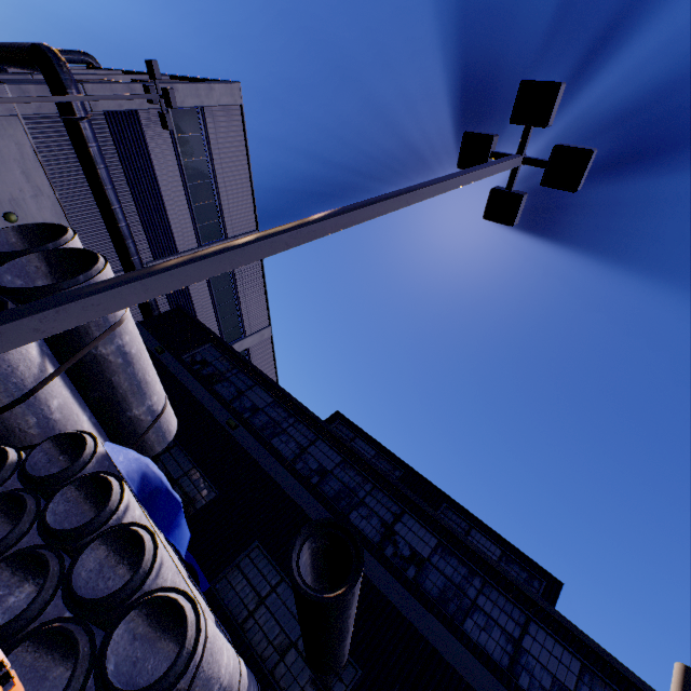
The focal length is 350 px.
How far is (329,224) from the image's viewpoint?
11.9 ft

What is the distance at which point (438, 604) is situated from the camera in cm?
896

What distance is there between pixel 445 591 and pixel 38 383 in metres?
10.5

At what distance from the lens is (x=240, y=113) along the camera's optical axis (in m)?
19.4

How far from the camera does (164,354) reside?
15.9m

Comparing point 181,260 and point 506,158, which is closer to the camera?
point 181,260

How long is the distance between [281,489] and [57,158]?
16687 millimetres

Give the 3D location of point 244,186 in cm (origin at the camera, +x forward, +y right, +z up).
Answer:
(2156, -630, 994)

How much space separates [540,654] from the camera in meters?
8.25

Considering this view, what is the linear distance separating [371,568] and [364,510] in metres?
1.66

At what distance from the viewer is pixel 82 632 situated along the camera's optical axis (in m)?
3.81

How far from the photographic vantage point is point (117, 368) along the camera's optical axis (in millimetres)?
8062

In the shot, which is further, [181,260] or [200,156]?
[200,156]

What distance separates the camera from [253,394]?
14359 millimetres

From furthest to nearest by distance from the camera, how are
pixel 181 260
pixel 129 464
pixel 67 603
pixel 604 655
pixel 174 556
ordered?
pixel 604 655 > pixel 174 556 > pixel 129 464 > pixel 67 603 > pixel 181 260

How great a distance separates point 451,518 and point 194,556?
937cm

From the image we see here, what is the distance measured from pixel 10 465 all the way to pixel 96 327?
304 centimetres

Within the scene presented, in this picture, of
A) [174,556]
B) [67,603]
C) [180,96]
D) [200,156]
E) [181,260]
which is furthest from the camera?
[200,156]

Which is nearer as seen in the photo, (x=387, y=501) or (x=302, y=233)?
(x=302, y=233)

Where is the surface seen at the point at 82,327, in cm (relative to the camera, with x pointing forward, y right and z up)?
(712, -542, 37)

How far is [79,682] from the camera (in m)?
3.50

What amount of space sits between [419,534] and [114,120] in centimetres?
2089

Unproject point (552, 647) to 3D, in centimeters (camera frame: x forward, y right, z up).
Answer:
(836, 500, -730)
